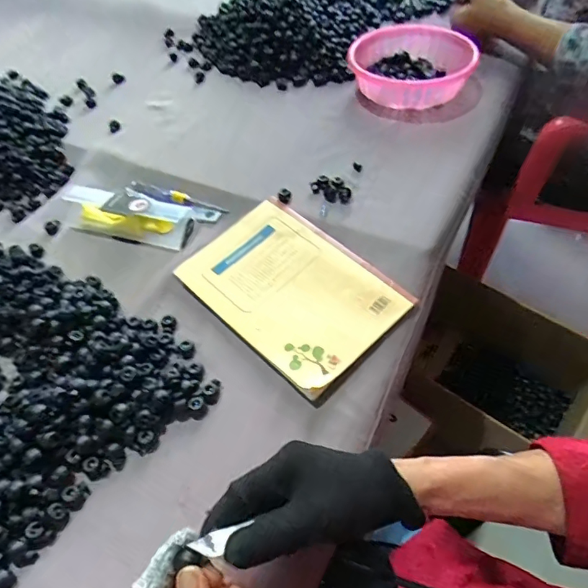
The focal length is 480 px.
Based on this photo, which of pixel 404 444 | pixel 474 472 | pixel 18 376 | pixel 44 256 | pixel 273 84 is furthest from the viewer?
pixel 404 444

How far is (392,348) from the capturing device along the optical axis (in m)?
0.436

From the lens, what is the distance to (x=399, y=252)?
50.3 cm

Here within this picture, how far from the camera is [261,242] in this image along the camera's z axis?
51.6 cm

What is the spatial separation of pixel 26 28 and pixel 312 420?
3.075 ft

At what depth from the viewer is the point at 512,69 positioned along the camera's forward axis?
71.5cm

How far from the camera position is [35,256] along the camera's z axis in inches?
21.59

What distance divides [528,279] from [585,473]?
2.878 ft

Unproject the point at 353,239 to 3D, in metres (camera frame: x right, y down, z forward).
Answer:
(0.064, -0.059, 0.516)

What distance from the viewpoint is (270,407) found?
41.5 centimetres

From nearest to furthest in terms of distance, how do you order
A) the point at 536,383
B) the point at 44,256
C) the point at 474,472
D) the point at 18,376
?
the point at 474,472 < the point at 18,376 < the point at 44,256 < the point at 536,383

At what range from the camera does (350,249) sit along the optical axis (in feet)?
1.676

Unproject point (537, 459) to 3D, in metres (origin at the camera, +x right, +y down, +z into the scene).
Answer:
(0.171, 0.116, 0.337)

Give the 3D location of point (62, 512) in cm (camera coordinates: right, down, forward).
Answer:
(-17.5, 16.6, 36.4)

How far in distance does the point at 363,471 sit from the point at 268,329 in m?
0.172

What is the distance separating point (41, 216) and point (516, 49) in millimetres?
704

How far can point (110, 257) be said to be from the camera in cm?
54.7

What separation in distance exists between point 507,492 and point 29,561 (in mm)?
340

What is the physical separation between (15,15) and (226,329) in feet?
2.959

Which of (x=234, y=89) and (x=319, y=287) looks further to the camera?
(x=234, y=89)

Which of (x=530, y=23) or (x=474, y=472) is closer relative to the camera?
(x=474, y=472)

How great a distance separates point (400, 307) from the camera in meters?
0.459

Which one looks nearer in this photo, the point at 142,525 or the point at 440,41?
the point at 142,525
